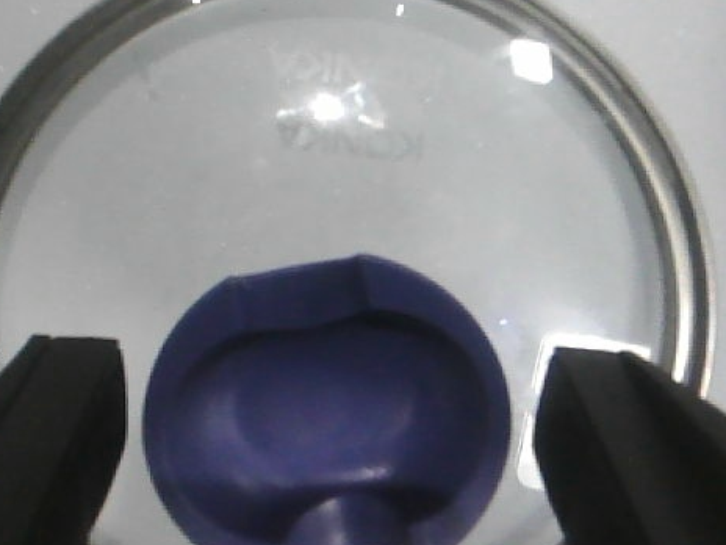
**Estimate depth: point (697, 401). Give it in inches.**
3.7

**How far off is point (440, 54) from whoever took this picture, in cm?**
16.5

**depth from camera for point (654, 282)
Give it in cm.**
18.1

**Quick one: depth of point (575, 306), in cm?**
18.2

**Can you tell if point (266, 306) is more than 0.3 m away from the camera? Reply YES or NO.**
NO

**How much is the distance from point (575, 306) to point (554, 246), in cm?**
1.5

